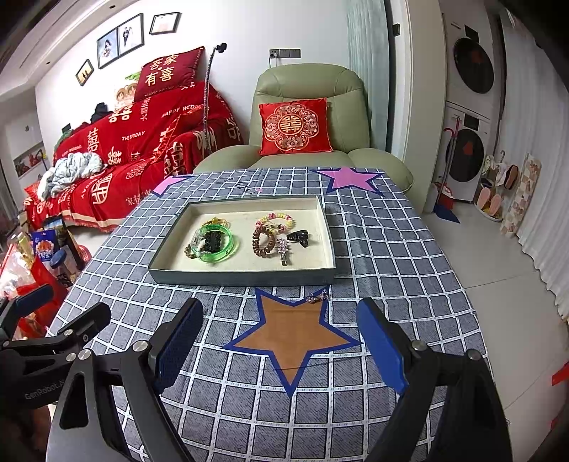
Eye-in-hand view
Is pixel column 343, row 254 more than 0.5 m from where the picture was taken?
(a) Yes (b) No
(b) No
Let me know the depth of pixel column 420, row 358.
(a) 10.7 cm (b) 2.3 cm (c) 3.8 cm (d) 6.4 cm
(d) 6.4 cm
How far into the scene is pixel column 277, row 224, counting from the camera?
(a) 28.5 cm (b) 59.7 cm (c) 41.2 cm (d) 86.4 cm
(c) 41.2 cm
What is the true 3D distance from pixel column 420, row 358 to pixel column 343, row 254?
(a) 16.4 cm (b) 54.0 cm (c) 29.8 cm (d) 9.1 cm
(c) 29.8 cm
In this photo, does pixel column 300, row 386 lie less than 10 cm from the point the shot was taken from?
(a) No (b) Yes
(a) No
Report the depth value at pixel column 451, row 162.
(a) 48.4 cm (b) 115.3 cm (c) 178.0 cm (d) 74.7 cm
(b) 115.3 cm
